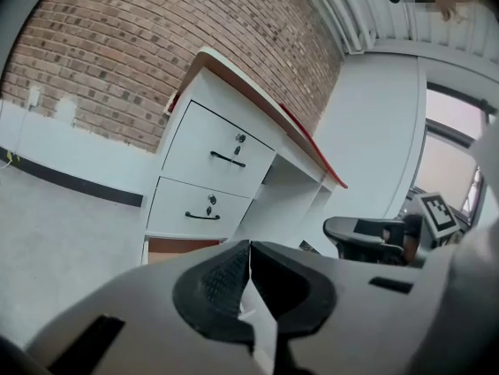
From the image, the width of the drawer @ <202, 133> is estimated at 17.8 cm.
